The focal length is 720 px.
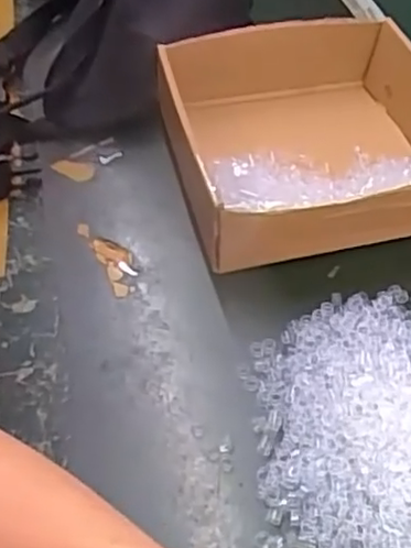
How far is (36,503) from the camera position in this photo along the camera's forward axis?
34.1 centimetres

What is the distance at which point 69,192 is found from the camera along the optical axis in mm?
573

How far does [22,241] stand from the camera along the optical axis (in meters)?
0.537

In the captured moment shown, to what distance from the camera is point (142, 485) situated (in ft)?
1.340

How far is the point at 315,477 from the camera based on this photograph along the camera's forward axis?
0.392 m

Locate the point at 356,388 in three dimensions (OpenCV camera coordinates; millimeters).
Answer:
(87, 66, 409)

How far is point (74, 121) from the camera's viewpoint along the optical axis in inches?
23.94

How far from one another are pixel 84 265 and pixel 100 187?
84 millimetres

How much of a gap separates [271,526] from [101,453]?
10.7 centimetres

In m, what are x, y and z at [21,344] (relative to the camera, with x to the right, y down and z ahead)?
(-0.119, 0.046, 0.473)

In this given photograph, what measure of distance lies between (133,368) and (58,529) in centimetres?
14.2

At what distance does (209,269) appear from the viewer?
0.508 metres

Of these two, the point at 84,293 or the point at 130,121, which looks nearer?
the point at 84,293

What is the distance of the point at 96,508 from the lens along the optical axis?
13.44 inches

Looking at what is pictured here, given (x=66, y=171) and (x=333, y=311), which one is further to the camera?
(x=66, y=171)

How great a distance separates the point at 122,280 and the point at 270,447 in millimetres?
164

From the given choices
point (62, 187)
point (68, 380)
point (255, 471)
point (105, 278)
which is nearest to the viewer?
point (255, 471)

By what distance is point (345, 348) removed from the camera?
44.5cm

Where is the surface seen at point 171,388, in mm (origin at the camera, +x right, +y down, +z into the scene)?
(-21, 72, 448)

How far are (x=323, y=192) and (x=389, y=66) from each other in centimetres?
17.7

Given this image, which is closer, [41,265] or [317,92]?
[41,265]

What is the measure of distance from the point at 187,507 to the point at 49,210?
0.857 ft

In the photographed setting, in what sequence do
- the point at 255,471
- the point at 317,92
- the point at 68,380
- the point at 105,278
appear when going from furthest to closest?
the point at 317,92 > the point at 105,278 > the point at 68,380 > the point at 255,471
